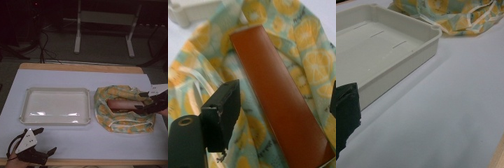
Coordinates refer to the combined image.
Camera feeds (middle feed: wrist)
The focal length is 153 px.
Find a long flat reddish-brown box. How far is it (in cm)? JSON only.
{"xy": [280, 97], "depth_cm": 17.2}
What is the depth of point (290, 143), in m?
0.154
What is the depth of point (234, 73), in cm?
23.5
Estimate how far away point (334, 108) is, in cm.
9.6
